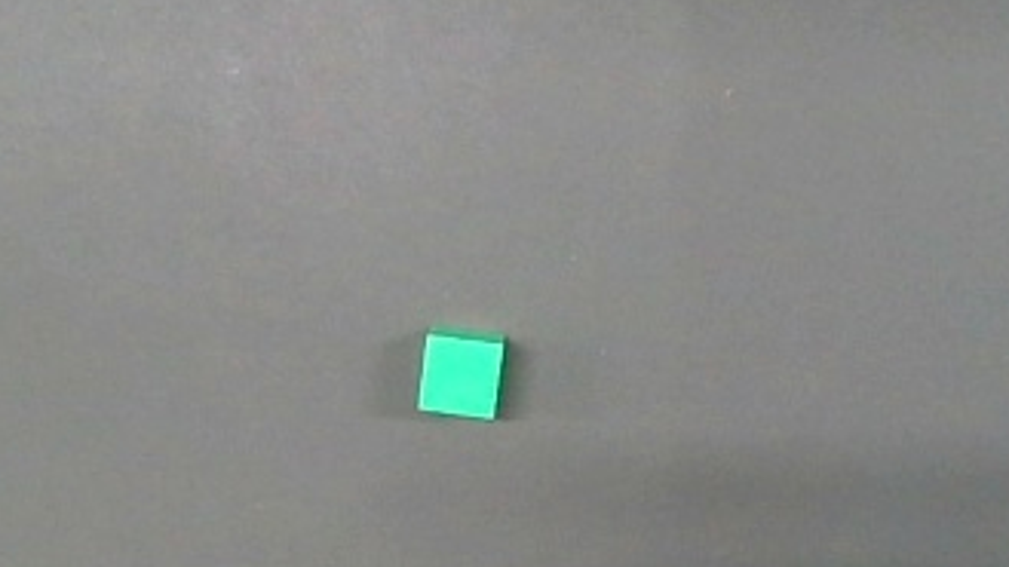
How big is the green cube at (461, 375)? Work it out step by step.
Physical size ≈ 3.9 cm
Endpoints: (457, 415), (467, 332)
Apparent size = √((467 − 457)² + (415 − 332)²) = 84 px
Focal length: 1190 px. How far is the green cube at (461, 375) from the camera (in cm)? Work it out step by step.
Distance = focal length × physical size / apparent size = 1190 × 3.9 / 84 = 55.2 cm
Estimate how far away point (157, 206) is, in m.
0.57
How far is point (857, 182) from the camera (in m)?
0.57
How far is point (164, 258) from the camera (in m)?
0.57
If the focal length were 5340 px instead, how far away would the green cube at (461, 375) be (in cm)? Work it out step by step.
Distance = focal length × physical size / apparent size = 5340 × 3.9 / 84 = 247.9 cm
